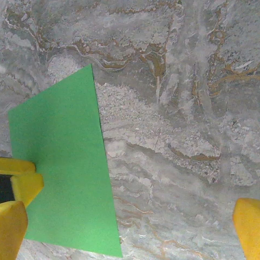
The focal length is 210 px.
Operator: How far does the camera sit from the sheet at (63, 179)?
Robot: About 253 millimeters from the camera.
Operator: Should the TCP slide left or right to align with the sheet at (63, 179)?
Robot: It's left for the sheet at (63, 179).
